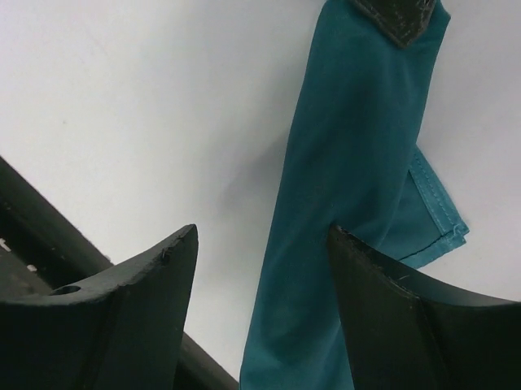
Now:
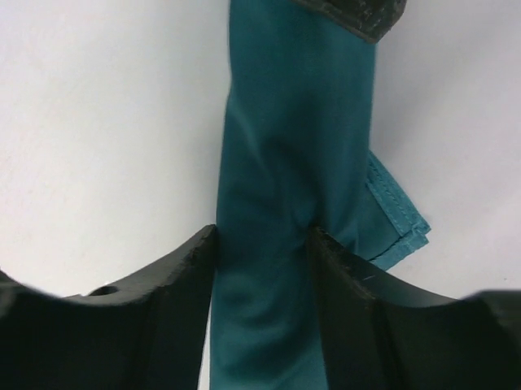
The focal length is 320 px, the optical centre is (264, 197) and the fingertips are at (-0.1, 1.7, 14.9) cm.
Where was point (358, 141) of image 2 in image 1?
[402, 141]
